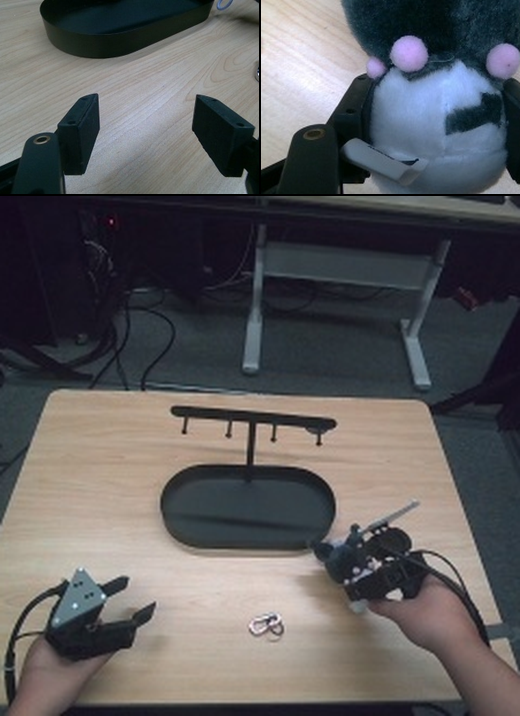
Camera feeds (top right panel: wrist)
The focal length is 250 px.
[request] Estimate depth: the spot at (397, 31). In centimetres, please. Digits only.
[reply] 6.4
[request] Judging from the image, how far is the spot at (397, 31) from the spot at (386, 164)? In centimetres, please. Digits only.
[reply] 3.5
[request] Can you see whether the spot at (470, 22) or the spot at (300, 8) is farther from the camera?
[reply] spot at (300, 8)
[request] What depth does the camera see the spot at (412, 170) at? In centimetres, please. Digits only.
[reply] 6.7
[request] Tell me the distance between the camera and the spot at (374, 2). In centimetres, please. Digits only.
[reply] 6.4
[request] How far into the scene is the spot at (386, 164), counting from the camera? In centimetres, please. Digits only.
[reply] 6.6
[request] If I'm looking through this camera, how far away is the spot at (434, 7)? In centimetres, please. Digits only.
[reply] 5.9
